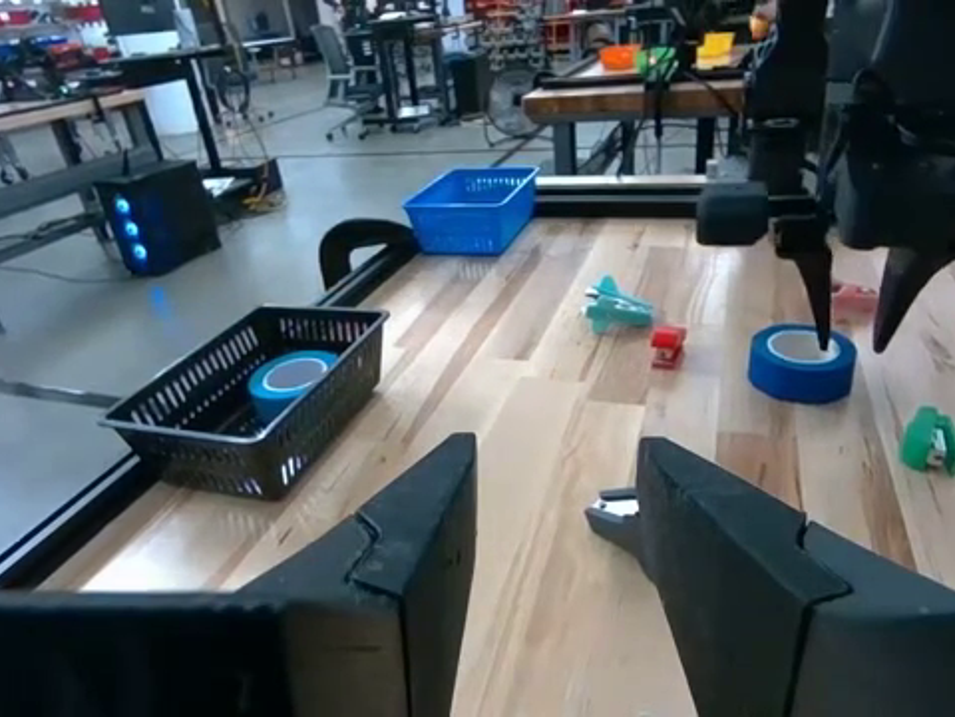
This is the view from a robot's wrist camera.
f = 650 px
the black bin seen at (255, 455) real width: 16.5 cm.
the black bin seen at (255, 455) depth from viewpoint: 33.9 cm.
